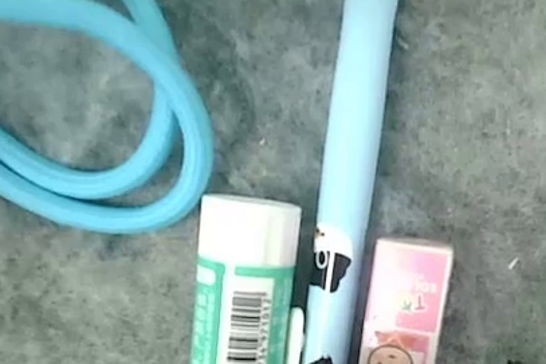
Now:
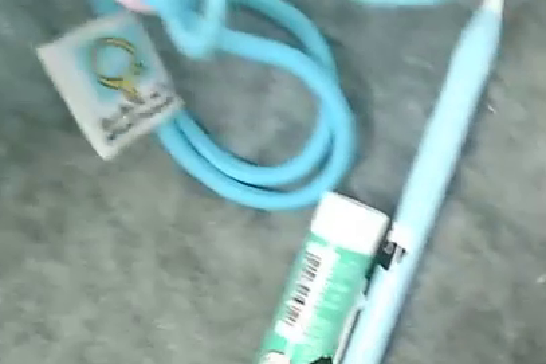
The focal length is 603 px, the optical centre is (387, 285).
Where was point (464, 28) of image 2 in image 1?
out of view
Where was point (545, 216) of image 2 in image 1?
[502, 179]
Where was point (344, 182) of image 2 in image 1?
[220, 176]
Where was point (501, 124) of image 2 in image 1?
[419, 62]
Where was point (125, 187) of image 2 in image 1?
out of view
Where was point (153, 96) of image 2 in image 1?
out of view
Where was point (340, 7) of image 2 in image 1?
out of view
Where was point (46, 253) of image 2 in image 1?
out of view
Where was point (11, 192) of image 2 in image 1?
out of view
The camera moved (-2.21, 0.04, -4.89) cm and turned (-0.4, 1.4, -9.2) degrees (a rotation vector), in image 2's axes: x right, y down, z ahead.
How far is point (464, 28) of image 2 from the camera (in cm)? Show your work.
Same point in image 1: out of view, so can't triangulate
Depth by eye ≈ 17.2 cm
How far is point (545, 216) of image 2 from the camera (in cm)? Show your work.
Same point in image 1: (502, 179)
Lens distortion: small
Corrected for the turn = (502, 179) rotated by (0.4, -1.4, 9.2) degrees = (503, 194)
Parallax in x = 503 - 545 = -42 px
Pixels from centre = 503 - 387 = 116 px
Depth = (focal length × move right - pixels from centre × move ahead) / parallax = (603 × (-2.21) - 116 × (-4.89)) / (-42) = (-1332.63 - (-567.24)) / (-42) = -765.39 / (-42) = 18.2 cm
